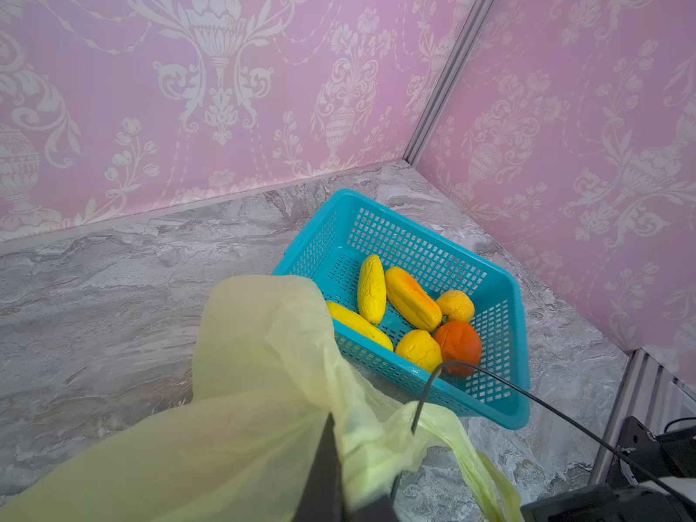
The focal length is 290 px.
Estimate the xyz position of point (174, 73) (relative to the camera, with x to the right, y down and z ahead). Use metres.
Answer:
(-0.247, -0.249, 0.409)

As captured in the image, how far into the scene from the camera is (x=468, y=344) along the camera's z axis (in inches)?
17.45

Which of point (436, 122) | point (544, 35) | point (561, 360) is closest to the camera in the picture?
point (561, 360)

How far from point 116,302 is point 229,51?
1.230ft

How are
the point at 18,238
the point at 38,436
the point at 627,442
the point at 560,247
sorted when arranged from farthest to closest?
the point at 560,247 > the point at 627,442 > the point at 18,238 > the point at 38,436

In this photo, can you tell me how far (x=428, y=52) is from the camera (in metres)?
0.69

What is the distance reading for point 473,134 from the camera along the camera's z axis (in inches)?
31.21

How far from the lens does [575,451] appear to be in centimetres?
46.3

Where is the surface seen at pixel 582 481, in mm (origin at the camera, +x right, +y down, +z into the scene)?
(342, 301, 436)

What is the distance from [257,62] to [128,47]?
17.6cm

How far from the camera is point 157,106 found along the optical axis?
1.393 ft

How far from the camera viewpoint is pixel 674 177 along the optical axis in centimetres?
54.8

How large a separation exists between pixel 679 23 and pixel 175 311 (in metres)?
0.92

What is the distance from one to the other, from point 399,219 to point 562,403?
40.6cm

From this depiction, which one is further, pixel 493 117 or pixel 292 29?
pixel 493 117

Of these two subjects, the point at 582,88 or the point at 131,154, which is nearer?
the point at 131,154

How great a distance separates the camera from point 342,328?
0.35 metres

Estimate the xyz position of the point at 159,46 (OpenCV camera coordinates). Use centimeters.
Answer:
(-24.9, -26.5, 37.9)

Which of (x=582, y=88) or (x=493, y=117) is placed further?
(x=493, y=117)

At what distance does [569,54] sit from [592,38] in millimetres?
38

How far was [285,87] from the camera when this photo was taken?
0.53m

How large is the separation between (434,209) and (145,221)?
64.2 centimetres

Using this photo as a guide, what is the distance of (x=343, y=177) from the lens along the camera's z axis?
75.0 centimetres
